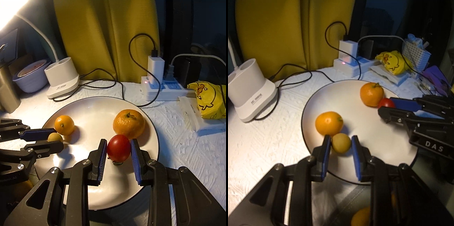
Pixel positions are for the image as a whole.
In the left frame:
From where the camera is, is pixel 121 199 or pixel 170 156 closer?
pixel 121 199

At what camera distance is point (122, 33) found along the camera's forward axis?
0.19 meters

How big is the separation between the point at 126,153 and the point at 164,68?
218mm

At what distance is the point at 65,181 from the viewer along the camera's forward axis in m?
0.06

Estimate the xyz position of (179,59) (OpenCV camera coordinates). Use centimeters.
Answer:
(14.4, -12.1, 18.2)

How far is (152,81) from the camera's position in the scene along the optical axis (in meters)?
0.21

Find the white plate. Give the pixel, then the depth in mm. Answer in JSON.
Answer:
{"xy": [92, 111], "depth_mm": 190}

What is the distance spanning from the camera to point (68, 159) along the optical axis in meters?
0.14

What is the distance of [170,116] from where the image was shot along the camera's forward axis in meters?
0.18

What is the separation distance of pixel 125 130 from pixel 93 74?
0.24 m

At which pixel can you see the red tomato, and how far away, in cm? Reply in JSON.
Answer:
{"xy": [118, 148], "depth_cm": 11.0}

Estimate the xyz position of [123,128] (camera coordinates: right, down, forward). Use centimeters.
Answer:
(1.3, 1.9, 13.3)

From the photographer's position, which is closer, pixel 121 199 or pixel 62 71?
pixel 121 199

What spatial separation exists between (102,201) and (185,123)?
0.18m

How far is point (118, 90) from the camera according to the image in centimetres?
25.9

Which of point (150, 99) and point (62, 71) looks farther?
point (62, 71)

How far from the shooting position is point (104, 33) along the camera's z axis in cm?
19.7

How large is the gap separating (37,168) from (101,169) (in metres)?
0.10

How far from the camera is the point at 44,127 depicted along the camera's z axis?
0.15 meters

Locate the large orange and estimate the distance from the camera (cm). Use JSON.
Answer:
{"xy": [128, 123], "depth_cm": 13.1}
